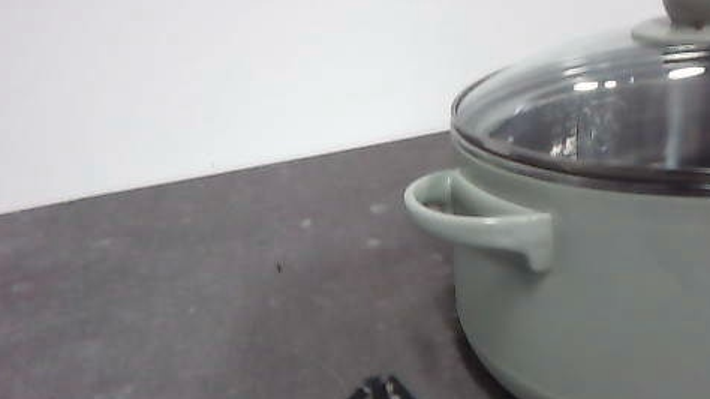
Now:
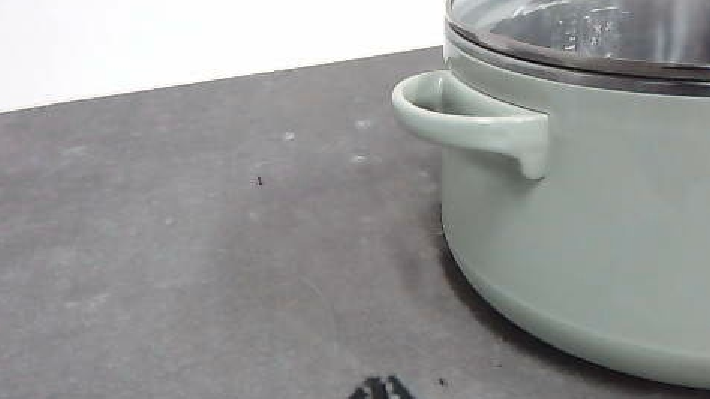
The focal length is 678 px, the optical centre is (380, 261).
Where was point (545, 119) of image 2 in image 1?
[549, 217]
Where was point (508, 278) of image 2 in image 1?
[523, 364]
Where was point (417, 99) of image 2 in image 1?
[427, 198]
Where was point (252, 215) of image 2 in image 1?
[272, 302]
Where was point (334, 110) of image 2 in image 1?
[349, 196]
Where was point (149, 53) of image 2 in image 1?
[172, 147]
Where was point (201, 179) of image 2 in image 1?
[222, 268]
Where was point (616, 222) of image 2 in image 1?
[623, 312]
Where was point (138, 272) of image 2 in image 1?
[163, 363]
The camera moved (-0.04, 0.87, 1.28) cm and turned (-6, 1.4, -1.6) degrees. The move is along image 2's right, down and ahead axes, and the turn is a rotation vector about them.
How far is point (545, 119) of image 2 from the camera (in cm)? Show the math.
In image 1: (549, 217)
Lens distortion: small
With the camera's turn undone = (549, 217) rotated by (6, -1.4, 1.6) degrees = (536, 150)
Disparity in y = 150 - 119 = 31 px
Pixels from centre = 150 - 261 = -111 px
Depth = (focal length · move down - pixels from centre · move ahead) / disparity = (678 · 0.87 - (-111) · 1.28) / 31 = (589.86 - (-142.08)) / 31 = 731.94 / 31 = 23.6 cm
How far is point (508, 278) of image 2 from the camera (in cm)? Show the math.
In image 1: (523, 364)
Lens distortion: small
With the camera's turn undone = (523, 364) rotated by (6, -1.4, 1.6) degrees = (502, 296)
Disparity in y = 296 - 278 = 18 px
Pixels from centre = 296 - 261 = 35 px
Depth = (focal length · move down - pixels from centre · move ahead) / disparity = (678 · 0.87 - 35 · 1.28) / 18 = (589.86 - 44.8) / 18 = 545.06 / 18 = 30.3 cm
